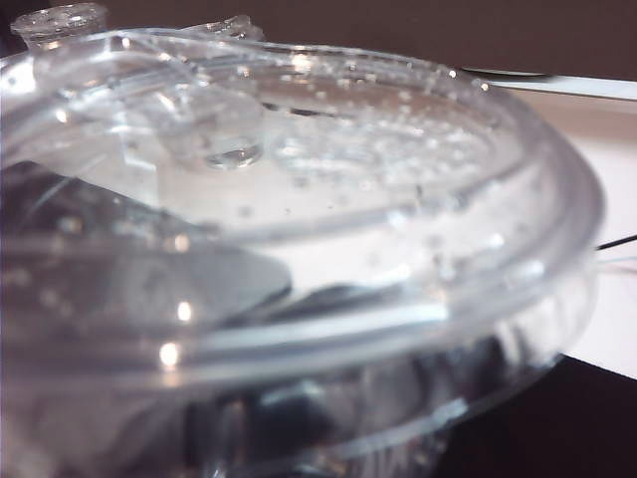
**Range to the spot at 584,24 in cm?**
41.8 cm

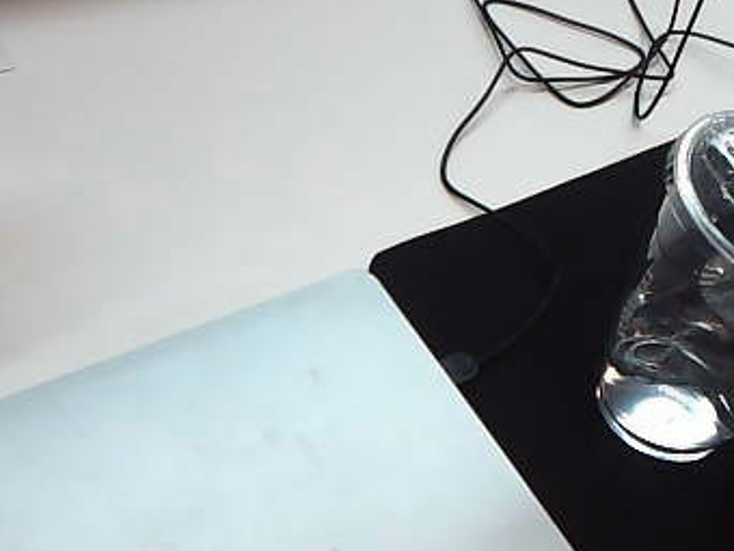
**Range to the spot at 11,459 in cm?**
38.9 cm

